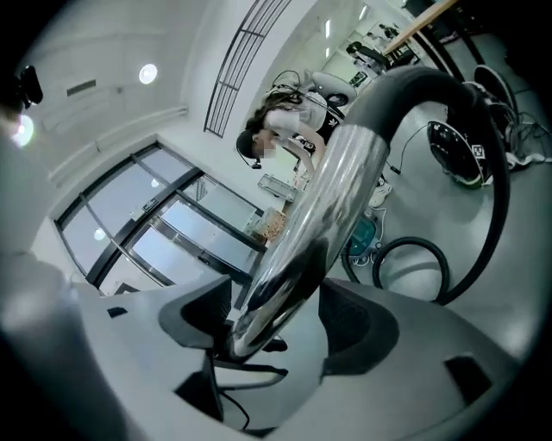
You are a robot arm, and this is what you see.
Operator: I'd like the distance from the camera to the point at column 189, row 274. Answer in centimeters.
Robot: 204.9
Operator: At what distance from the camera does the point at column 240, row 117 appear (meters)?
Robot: 3.045
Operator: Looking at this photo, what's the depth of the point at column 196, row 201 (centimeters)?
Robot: 281.9
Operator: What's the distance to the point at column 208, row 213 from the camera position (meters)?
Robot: 2.775
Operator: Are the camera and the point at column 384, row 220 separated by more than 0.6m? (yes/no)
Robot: yes
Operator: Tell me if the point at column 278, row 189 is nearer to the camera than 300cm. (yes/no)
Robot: no
